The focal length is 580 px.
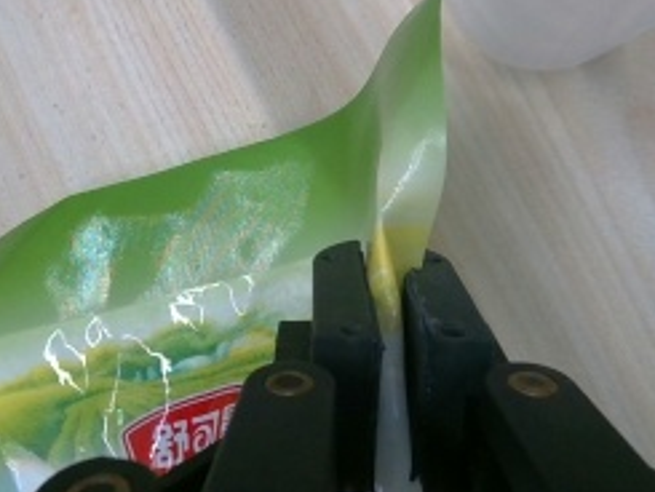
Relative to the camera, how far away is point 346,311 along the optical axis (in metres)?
0.08

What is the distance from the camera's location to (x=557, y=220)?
0.14m

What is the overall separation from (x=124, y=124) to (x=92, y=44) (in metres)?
0.03

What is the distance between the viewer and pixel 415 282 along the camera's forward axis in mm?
90

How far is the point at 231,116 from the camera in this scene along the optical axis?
151 millimetres

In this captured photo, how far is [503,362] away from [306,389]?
0.087 feet

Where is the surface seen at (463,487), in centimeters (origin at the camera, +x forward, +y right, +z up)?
(7.8, 1.8, -3.3)

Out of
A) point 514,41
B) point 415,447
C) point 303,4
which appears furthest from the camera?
point 303,4

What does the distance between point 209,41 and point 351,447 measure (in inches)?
4.53

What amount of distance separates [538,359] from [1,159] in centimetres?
15.2

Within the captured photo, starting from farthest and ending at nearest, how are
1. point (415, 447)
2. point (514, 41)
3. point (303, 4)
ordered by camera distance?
1. point (303, 4)
2. point (514, 41)
3. point (415, 447)

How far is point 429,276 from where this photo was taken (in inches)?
3.60

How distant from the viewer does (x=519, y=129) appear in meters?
0.14

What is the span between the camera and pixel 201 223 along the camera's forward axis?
13.8 centimetres

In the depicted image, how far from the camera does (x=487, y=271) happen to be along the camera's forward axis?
13.8 cm

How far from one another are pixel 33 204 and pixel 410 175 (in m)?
0.12

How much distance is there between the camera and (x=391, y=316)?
90 mm

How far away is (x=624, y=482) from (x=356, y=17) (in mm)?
124

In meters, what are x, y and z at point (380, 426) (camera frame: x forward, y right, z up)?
(0.083, 0.008, -0.026)

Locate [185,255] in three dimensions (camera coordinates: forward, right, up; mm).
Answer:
(139, -34, -2)

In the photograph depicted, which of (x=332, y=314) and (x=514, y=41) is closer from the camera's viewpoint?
(x=332, y=314)

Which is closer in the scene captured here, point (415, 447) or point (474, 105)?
point (415, 447)
